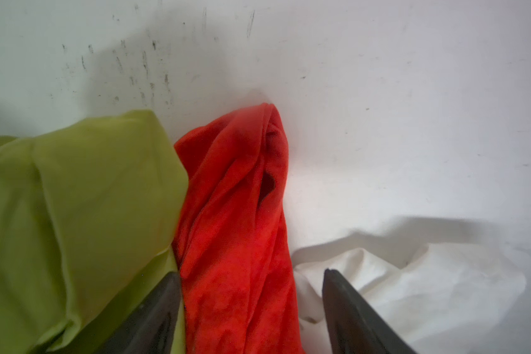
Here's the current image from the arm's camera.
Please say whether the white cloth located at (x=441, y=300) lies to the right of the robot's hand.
Yes
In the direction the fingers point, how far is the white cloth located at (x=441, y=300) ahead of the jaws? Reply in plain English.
Moving straight along its axis, the tool tip reaches the level of the white cloth located at (x=441, y=300) after 13 mm.
